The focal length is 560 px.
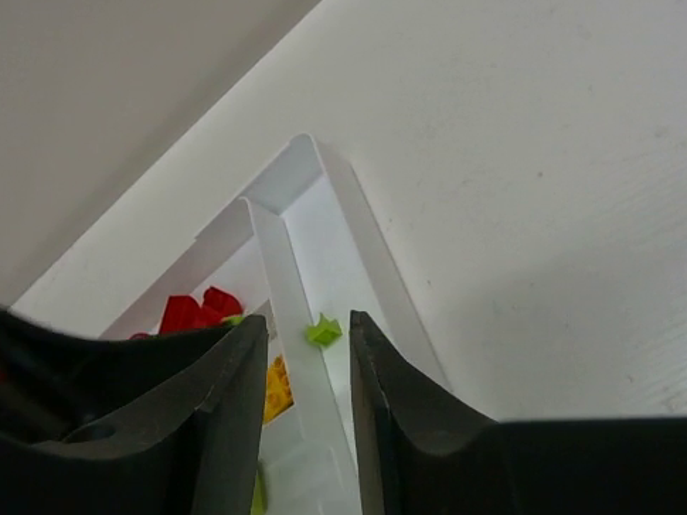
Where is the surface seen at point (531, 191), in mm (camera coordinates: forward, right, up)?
(312, 104, 36)

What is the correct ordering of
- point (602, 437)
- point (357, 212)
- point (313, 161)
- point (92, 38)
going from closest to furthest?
point (602, 437) < point (357, 212) < point (313, 161) < point (92, 38)

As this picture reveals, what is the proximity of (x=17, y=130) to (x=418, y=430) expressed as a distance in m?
0.69

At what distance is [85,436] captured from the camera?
7.1 cm

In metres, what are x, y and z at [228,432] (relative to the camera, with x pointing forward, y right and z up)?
(0.092, -0.019, -0.029)

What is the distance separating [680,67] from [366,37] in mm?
258

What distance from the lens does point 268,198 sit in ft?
1.44

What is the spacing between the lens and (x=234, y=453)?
0.316 feet

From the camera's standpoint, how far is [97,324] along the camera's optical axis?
60.8 cm

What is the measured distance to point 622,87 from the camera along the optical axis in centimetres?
29.8

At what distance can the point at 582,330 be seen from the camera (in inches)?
10.45

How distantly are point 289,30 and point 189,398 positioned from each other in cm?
56.4

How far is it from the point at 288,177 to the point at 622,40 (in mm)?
238

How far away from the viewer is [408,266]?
34.8 cm

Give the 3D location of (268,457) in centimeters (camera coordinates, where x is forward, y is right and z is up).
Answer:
(36.3, -4.9, -13.0)

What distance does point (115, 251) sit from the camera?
0.65m

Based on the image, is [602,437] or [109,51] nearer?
[602,437]

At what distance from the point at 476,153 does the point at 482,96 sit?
0.04 meters

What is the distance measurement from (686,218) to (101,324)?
1.803 ft

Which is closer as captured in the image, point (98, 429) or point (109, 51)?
point (98, 429)

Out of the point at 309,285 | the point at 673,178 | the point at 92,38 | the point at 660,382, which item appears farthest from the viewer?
the point at 92,38

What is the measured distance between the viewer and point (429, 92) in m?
0.39
